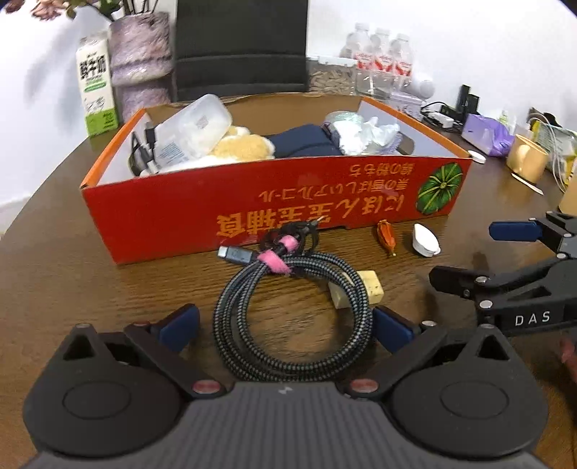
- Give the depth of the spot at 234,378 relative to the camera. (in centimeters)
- 13 cm
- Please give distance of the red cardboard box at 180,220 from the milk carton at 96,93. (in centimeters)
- 50 cm
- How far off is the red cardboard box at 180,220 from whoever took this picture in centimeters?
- 17 cm
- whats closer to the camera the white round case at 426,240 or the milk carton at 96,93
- the white round case
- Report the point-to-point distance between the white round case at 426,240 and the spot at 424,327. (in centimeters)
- 13 cm
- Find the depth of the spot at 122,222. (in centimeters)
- 16 cm
